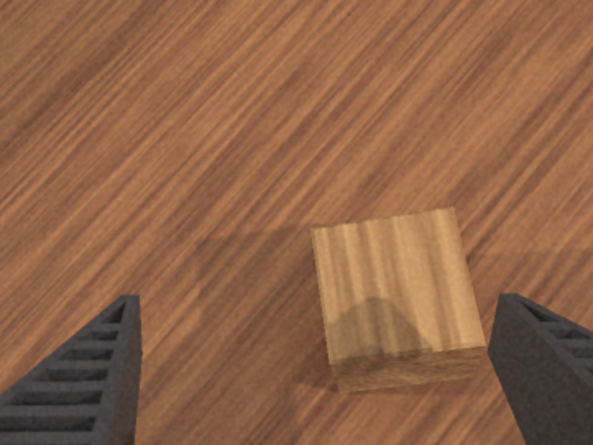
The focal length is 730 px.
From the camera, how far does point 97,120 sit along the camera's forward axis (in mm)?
250

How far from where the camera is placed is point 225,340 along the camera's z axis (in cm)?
21.2

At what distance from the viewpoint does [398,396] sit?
0.657 ft

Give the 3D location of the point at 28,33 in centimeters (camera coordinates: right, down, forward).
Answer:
(-10.2, -7.2, 27.1)

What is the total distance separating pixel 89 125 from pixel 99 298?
0.211 ft

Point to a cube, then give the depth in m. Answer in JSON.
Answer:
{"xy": [398, 301], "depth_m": 0.175}

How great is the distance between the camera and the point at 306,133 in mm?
237

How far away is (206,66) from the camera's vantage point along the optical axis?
253 millimetres

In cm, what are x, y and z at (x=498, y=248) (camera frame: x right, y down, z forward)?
(5.6, 0.7, 21.4)

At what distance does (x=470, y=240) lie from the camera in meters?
0.216

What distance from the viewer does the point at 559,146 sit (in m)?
0.224

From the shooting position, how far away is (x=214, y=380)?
208 millimetres
